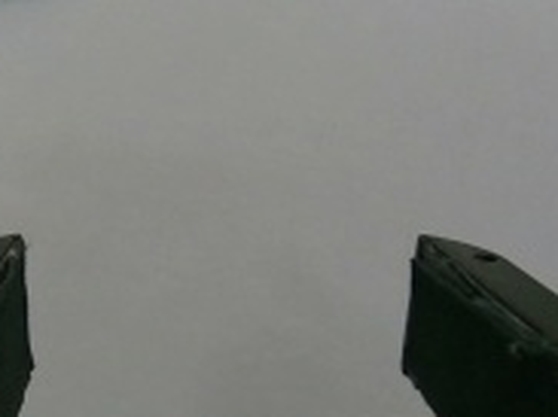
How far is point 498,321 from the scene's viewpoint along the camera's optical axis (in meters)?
0.082

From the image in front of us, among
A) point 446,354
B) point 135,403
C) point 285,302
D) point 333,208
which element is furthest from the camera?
point 333,208

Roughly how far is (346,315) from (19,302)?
4.04 inches

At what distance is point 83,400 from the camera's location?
14.7 cm

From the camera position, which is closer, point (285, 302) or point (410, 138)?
point (285, 302)

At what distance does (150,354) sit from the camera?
15.7 cm

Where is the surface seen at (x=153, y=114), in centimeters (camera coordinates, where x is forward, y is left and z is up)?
(20.4, 3.9, 2.9)

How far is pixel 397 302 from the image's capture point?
179mm

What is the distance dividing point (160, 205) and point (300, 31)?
91mm

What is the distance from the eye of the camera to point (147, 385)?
0.152 m

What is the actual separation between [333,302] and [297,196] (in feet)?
0.115

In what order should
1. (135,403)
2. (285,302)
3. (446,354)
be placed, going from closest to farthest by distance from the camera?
(446,354) → (135,403) → (285,302)

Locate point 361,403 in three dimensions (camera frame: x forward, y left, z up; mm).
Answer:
(160, -19, -46)

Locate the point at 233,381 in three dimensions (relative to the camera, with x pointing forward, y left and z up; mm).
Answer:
(157, 11, -42)

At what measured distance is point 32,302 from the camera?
0.159 meters

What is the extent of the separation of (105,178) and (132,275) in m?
0.034

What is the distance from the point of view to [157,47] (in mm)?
223

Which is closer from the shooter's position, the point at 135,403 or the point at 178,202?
the point at 135,403

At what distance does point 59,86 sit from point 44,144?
25mm

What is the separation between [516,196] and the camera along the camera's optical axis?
0.209m

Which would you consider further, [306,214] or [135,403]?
[306,214]

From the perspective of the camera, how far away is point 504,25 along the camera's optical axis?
259 millimetres

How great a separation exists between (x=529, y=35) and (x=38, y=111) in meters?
0.175
